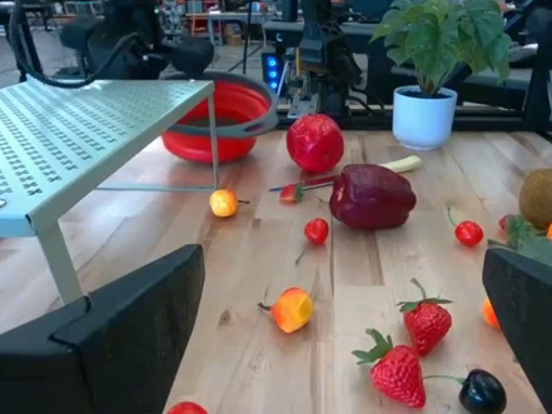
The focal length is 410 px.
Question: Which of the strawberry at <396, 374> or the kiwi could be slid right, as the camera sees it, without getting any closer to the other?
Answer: the kiwi

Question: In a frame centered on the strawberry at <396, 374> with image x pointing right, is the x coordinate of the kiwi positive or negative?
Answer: positive

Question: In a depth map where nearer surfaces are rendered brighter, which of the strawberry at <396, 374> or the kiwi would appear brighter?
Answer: the strawberry

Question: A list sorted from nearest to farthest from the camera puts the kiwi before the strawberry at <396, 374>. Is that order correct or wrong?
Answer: wrong

